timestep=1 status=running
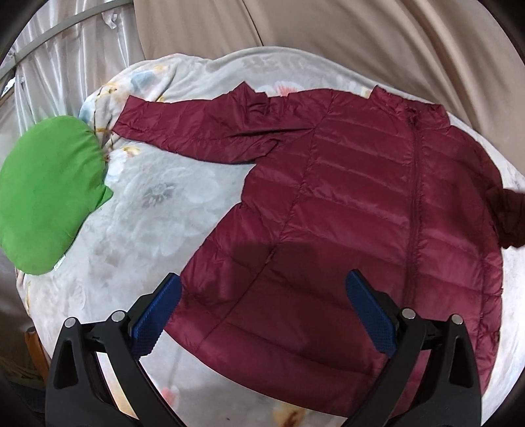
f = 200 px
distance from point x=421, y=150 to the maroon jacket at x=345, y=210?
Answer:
204 mm.
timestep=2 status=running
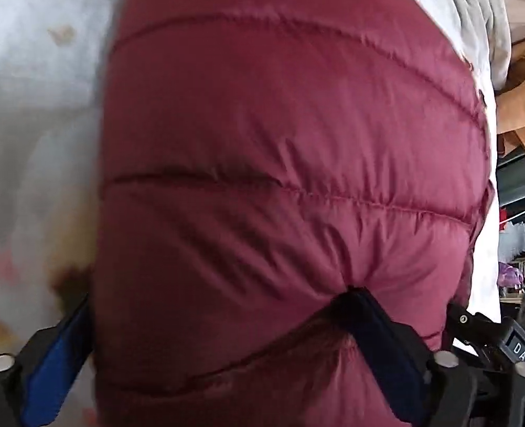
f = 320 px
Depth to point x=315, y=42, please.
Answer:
86 mm.
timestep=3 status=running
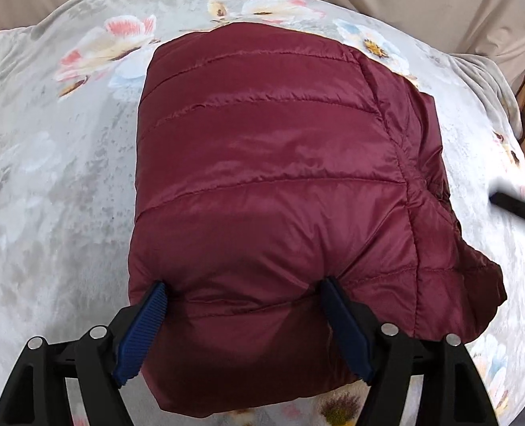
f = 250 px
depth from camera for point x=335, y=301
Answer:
98 mm.
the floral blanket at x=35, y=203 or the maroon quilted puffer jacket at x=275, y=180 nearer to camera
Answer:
The maroon quilted puffer jacket.
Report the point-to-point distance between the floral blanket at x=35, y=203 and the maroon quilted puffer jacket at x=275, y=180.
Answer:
243 mm.
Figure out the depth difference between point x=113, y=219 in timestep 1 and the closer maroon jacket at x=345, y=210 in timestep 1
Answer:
48 mm.
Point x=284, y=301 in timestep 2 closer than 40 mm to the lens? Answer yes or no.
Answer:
No.
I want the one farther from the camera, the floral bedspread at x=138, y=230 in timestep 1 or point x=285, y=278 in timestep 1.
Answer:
The floral bedspread at x=138, y=230 in timestep 1.
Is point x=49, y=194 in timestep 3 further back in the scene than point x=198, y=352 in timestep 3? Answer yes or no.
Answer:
Yes.
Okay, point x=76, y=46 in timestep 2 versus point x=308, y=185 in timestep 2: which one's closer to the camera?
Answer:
Point x=308, y=185 in timestep 2.
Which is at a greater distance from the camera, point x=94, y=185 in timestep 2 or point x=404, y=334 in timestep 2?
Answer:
Point x=94, y=185 in timestep 2.
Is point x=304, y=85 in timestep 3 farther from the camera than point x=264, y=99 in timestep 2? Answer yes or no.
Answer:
Yes.
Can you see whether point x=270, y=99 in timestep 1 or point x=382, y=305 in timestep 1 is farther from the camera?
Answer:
Point x=270, y=99 in timestep 1.
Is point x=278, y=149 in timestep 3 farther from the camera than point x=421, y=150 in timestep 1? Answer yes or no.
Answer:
No.
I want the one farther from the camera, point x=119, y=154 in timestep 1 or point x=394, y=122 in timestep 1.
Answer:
Point x=119, y=154 in timestep 1.
